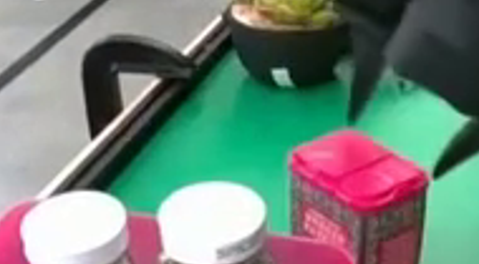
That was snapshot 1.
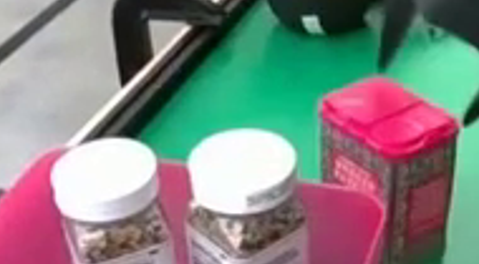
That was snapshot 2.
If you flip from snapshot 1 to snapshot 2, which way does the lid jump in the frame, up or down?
up

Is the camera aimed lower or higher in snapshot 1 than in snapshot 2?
higher

